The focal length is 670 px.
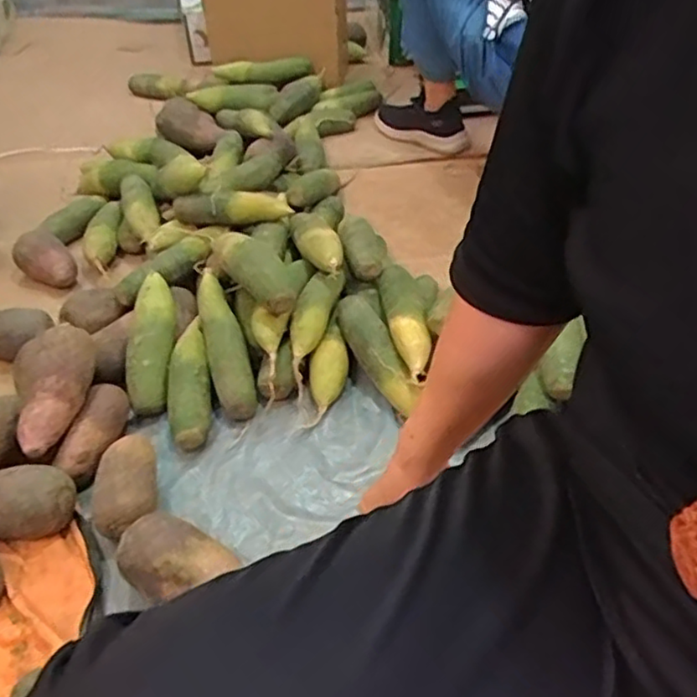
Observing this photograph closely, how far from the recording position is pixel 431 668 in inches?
10.32

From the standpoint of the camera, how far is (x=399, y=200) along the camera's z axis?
131.8cm

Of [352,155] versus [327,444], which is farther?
[352,155]

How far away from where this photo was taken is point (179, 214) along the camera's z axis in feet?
3.505

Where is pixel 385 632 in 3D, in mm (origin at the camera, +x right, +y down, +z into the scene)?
(14, 110, 257)

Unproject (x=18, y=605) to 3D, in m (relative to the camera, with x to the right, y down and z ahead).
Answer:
(-0.342, 0.266, 0.692)

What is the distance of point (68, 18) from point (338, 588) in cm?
223.7

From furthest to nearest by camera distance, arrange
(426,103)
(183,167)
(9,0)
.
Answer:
(9,0), (426,103), (183,167)

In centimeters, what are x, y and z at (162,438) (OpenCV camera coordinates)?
(-24.9, 12.0, 89.1)

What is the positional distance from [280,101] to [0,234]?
2.189 feet

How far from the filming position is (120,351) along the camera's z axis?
91.1cm

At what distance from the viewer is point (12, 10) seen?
2.071m

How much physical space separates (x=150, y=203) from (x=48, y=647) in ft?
2.342

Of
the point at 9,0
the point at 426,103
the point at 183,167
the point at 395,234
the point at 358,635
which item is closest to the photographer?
the point at 358,635

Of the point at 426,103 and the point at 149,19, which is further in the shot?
the point at 149,19

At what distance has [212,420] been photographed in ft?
2.903

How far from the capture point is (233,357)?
2.926 feet

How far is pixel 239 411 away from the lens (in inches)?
35.20

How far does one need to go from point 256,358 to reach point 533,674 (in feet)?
2.302

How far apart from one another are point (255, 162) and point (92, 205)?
326mm

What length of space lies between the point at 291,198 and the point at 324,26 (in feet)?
2.353

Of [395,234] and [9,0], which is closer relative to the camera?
[395,234]

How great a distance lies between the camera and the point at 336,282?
0.977 metres
